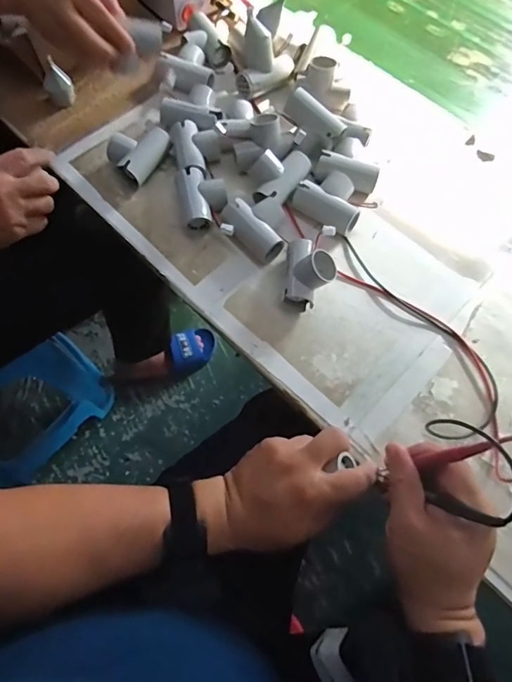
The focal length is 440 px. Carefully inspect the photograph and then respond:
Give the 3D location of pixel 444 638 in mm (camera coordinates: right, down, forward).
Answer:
(133, 209, 307)

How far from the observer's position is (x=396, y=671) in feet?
1.02

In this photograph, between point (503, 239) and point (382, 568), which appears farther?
point (503, 239)

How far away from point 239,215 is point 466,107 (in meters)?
0.41

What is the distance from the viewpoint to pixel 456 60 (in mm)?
677

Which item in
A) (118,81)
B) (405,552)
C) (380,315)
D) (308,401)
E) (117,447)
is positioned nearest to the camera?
(405,552)

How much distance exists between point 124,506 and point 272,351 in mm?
201

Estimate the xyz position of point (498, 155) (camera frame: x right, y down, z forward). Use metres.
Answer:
(0.320, -0.245, 0.576)

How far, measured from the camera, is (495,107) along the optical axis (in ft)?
2.07

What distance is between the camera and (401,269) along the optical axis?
1.654 feet

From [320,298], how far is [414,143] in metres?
0.27

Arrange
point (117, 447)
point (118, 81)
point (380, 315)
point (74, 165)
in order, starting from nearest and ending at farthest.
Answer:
point (380, 315)
point (74, 165)
point (118, 81)
point (117, 447)

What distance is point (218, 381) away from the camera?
3.990 feet

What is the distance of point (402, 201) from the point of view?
53.6 cm

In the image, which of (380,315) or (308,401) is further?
(380,315)

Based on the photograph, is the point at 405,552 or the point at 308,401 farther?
the point at 308,401

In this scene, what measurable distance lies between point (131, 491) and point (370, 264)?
13.73 inches

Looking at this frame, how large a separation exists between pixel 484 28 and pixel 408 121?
30.1cm

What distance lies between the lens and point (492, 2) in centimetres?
74.1

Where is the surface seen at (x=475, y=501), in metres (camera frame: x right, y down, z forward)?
(0.158, 0.116, 0.316)

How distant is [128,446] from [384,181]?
90.6 cm

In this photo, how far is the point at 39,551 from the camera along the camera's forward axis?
1.025 feet

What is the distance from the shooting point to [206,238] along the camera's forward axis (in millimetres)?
510
